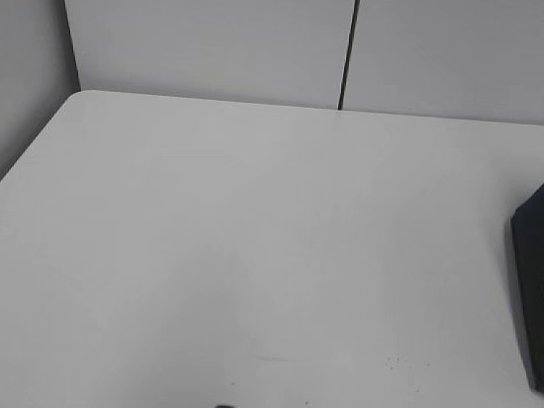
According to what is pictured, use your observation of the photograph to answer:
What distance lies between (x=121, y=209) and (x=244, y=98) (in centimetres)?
23.0

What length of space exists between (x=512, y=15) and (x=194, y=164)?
379 mm

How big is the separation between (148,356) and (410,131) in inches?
14.41

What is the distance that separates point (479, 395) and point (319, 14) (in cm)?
40.0

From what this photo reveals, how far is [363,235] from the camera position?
44.9 cm

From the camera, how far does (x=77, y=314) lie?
1.272ft

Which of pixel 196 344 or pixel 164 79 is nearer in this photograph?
pixel 196 344

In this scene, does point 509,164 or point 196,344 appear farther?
point 509,164

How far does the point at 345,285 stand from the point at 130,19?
38.0 cm

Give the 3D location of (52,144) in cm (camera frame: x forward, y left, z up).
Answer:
(51.5, 22.7, 6.2)

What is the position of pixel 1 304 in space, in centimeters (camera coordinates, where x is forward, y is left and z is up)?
(39.2, 20.9, -7.8)

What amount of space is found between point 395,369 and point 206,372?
13.9cm

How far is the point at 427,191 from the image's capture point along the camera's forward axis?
490 mm

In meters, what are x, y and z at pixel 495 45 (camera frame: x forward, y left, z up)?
(0.538, -0.253, 0.179)

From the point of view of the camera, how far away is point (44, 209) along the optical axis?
0.46 m

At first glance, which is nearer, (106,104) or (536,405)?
(536,405)

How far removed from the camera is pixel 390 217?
0.46 metres

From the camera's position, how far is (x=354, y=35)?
540 millimetres

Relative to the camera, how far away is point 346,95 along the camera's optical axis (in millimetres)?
597

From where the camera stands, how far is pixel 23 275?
0.41m

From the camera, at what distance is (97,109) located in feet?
1.82
